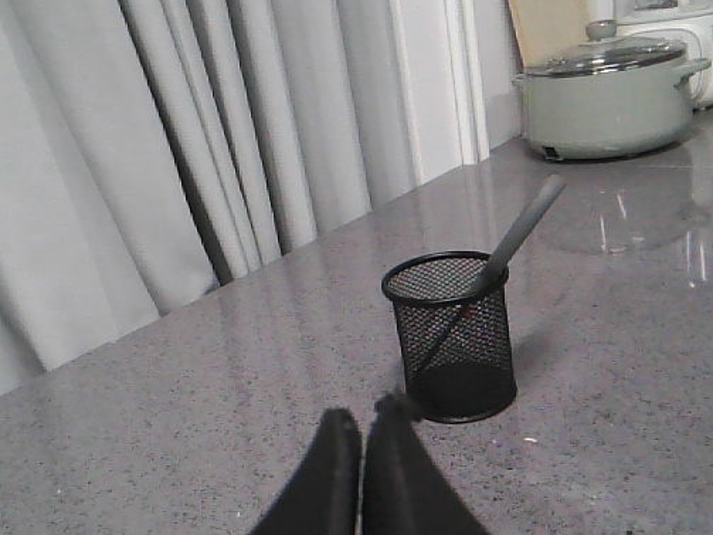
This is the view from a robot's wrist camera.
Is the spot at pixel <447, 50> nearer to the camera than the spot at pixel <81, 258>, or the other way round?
spot at pixel <81, 258>
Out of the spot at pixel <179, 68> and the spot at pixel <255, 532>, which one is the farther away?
spot at pixel <179, 68>
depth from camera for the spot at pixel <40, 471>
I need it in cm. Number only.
50.9
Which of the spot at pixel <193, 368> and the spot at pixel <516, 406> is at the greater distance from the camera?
spot at pixel <193, 368>
